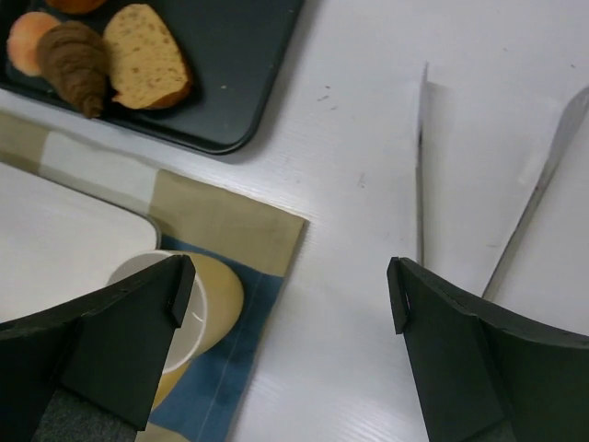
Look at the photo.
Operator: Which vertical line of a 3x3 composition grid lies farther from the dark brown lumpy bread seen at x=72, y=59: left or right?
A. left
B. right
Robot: B
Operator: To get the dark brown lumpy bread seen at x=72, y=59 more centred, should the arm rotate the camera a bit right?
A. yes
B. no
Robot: B
